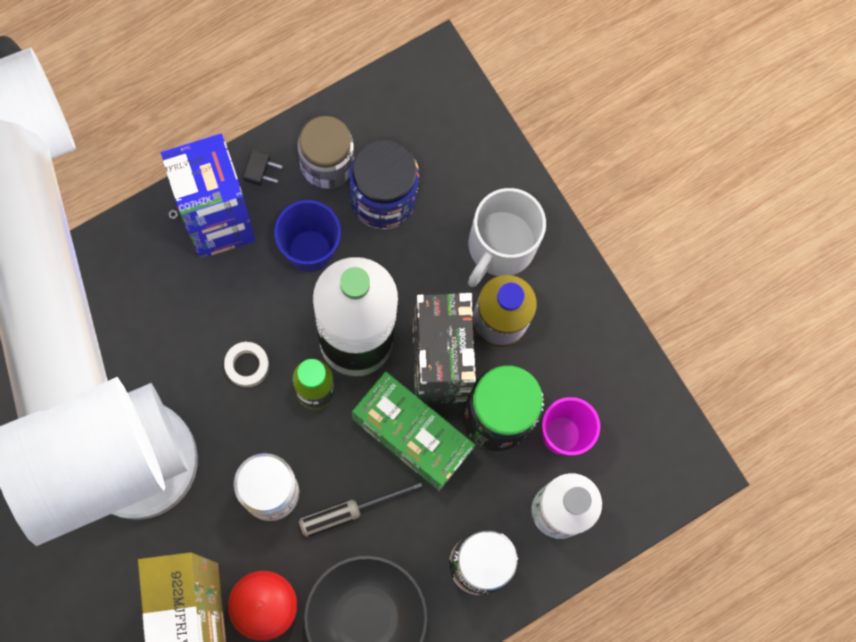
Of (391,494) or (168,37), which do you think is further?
(168,37)

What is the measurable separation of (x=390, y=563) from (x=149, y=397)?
33.9 cm

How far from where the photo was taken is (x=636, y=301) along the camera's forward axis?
267.0 centimetres

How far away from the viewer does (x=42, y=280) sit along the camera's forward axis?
1270mm

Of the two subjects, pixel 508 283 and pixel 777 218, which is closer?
pixel 508 283

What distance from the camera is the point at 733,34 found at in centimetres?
278.3

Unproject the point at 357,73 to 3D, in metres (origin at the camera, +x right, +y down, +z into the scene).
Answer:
(-0.088, -0.308, 1.828)

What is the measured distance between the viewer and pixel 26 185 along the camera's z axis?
52.04 inches

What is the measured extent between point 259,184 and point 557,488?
1.713ft

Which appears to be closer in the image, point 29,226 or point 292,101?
point 29,226

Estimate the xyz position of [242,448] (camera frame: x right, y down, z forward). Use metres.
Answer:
(-0.218, 0.150, 1.729)

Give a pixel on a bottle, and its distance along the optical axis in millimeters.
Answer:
(504, 310), 1652 millimeters

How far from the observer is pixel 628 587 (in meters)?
2.567

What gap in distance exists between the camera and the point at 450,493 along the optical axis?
1729 millimetres

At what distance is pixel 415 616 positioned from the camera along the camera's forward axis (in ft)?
5.500

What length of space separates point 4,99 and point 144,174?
1330 millimetres

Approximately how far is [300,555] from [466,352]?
0.325 meters

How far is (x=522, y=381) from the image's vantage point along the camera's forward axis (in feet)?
5.278
